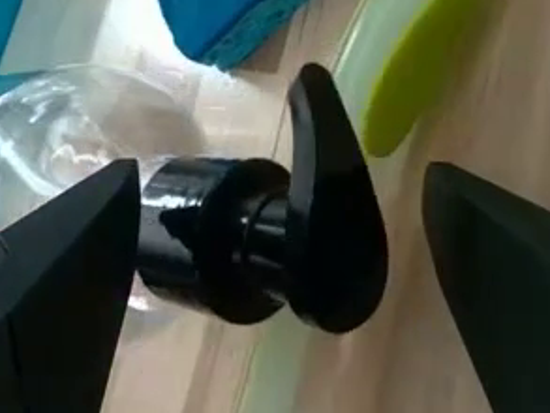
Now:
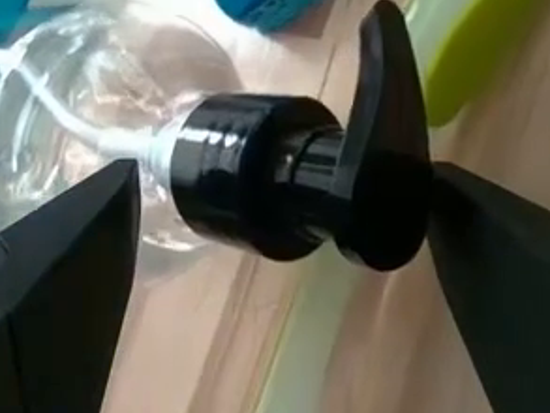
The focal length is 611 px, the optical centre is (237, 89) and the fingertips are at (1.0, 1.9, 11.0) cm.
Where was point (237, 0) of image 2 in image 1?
[194, 42]
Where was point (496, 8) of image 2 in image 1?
[426, 40]
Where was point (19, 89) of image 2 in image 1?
out of view
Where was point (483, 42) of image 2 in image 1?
[418, 73]
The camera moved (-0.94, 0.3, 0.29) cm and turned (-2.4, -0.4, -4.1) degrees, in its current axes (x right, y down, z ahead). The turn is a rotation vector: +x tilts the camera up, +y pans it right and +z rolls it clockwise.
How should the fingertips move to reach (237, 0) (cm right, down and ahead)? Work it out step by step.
In image 1: (194, 42)
Lens distortion: small
With the camera's turn undone = (194, 42) rotated by (2.4, 0.4, 4.1) degrees = (203, 13)
Parallax in x = 203 − 237 = -34 px
Pixels from centre = 203 − 237 = -34 px
Depth = (focal length × move right − pixels from centre × move ahead) ÷ parallax = (611 × (-0.94) − (-34) × 0.29) ÷ (-34) = (-574.34 − (-9.86)) ÷ (-34) = -564.48 ÷ (-34) = 16.6 cm
Right of the camera = (x − centre x) × depth ÷ focal length = (237 − 237) × 16.6 ÷ 611 = 0.0 cm
Down from the camera = (y − centre y) × depth ÷ focal length = (0 − 89) × 16.6 ÷ 611 = -2.4 cm
Offset = (right, down, depth) − fingertips = (0.0, -2.4, 16.6) − (1.0, 1.9, 11.0) = (-1.0, -4.3, 5.6) cm
Is that point where the fingertips would close? no
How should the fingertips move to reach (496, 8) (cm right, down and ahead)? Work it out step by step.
In image 1: (426, 40)
Lens distortion: small
With the camera's turn undone = (426, 40) rotated by (2.4, 0.4, 4.1) degrees = (435, 28)
Parallax in x = 435 − 496 = -61 px
Pixels from centre = 435 − 237 = 198 px
Depth = (focal length × move right − pixels from centre × move ahead) ÷ parallax = (611 × (-0.94) − 198 × 0.29) ÷ (-61) = (-574.34 − 57.42) ÷ (-61) = -631.76 ÷ (-61) = 10.4 cm
Right of the camera = (x − centre x) × depth ÷ focal length = (496 − 237) × 10.4 ÷ 611 = 4.4 cm
Down from the camera = (y − centre y) × depth ÷ focal length = (8 − 89) × 10.4 ÷ 611 = -1.4 cm
Offset = (right, down, depth) − fingertips = (4.4, -1.4, 10.4) − (1.0, 1.9, 11.0) = (3.4, -3.3, -0.6) cm
Is that point where the fingertips would close? no
